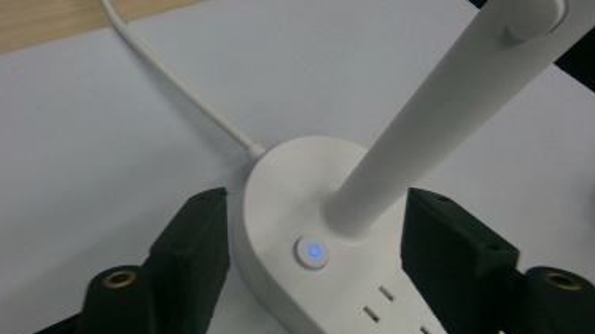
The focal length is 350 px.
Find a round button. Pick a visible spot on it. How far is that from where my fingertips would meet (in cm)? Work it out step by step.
Where the fingertips would meet: pixel (314, 214), depth ~ 11.4 cm
Round button: pixel (311, 250), depth ~ 15.2 cm
Forward = object depth - fingertip depth = 15.2 - 11.4 = 3.8 cm
Right of the fingertips ~ 0.2 cm
Down from the fingertips ~ 1.9 cm
Straight-line distance = sqrt(forward**2 + right**2 + down**2) = sqrt(3.8**2 + 0.2**2 + 1.9**2) = 4.3 cm
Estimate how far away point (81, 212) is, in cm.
16.4
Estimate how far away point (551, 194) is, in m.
0.277
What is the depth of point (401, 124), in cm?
11.3
